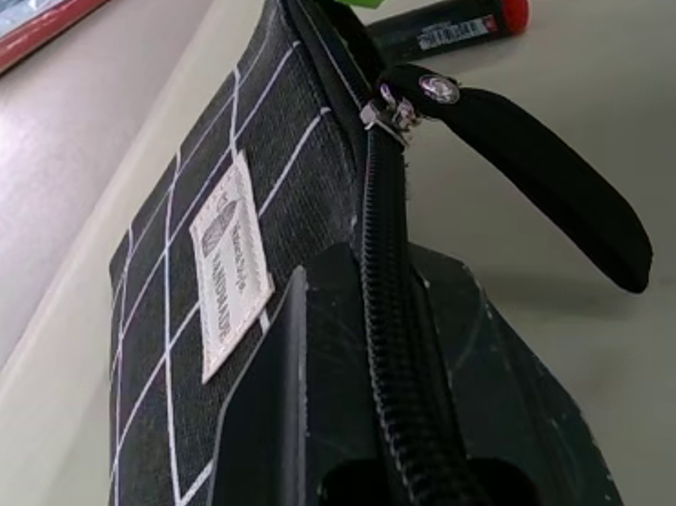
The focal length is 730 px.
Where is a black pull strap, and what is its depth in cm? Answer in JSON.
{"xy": [545, 170], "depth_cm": 11.7}
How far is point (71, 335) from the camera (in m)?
0.251
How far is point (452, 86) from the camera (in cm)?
11.6
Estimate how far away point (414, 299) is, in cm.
7.6
